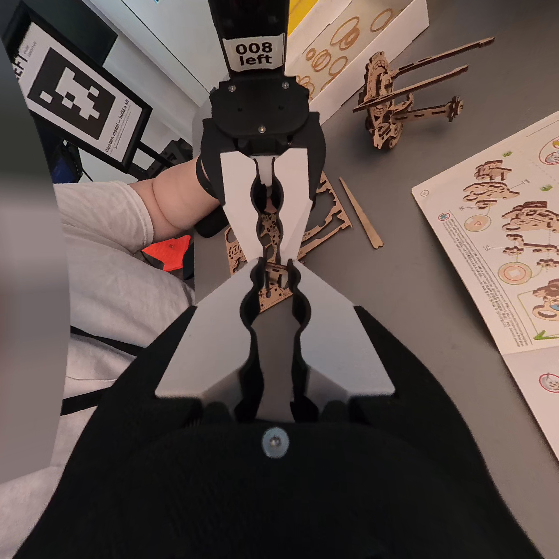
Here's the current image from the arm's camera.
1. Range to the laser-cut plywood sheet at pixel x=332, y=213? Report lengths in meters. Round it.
Maybe 0.26 meters.
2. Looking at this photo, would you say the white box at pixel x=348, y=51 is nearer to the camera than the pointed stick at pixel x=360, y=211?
Nope
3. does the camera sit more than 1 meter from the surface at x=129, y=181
Yep
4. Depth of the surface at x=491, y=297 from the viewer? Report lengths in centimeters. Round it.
15 centimeters from the camera.
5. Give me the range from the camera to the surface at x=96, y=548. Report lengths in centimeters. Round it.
I'd say 4 centimeters.
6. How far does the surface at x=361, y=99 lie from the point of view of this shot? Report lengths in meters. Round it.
It's 0.21 meters away.
